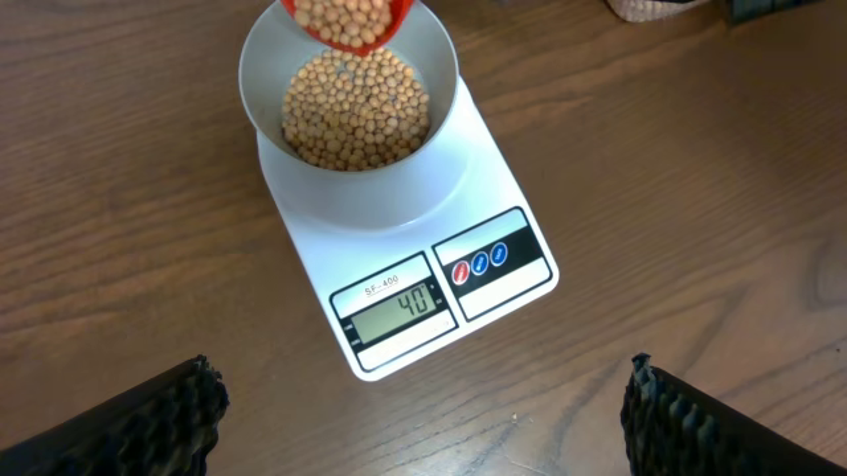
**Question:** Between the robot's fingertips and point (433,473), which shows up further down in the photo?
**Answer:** Point (433,473)

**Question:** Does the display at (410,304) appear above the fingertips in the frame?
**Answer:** Yes

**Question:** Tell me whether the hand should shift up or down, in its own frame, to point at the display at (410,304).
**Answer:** down

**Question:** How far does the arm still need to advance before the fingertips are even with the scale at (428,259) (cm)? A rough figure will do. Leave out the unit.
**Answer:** 18

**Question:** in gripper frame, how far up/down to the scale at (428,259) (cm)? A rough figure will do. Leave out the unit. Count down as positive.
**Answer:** 6

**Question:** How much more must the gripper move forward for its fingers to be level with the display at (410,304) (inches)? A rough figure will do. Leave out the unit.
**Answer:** 6

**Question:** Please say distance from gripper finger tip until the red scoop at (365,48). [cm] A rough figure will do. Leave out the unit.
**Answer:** 16

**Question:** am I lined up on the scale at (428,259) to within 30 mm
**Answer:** No

